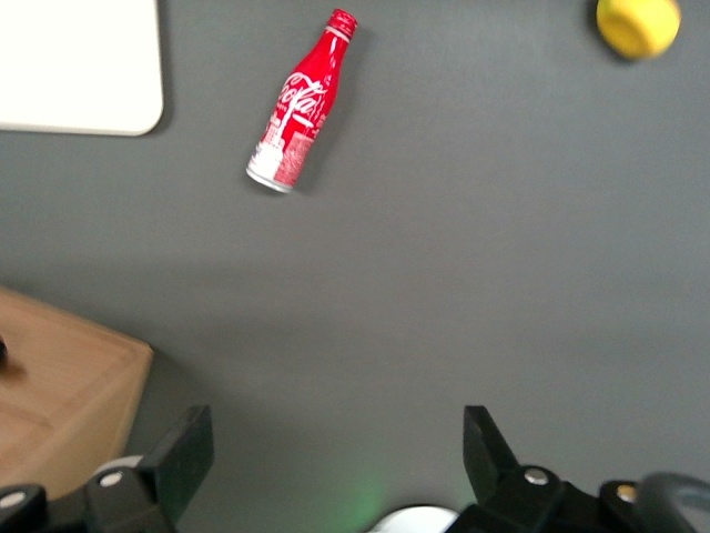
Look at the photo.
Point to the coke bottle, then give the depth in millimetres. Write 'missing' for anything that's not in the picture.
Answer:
(x=298, y=103), 422 mm
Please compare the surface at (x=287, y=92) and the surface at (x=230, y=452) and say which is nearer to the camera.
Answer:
The surface at (x=287, y=92)
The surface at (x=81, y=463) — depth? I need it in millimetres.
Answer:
Roughly 433 mm
